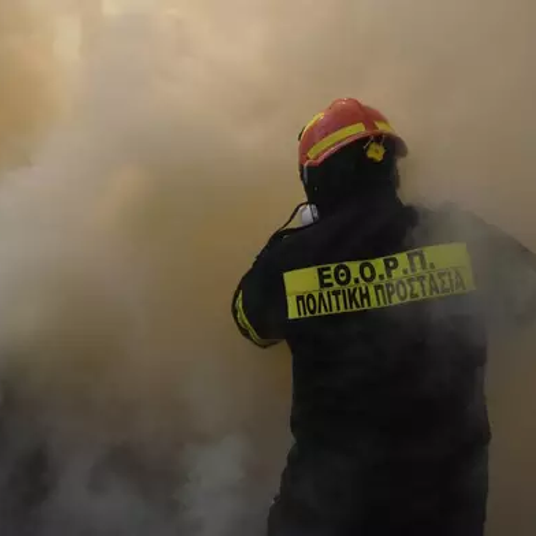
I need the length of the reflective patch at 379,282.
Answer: 1.4 feet
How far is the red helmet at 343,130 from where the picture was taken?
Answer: 8.8 feet
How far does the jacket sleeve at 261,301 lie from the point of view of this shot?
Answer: 8.8 feet
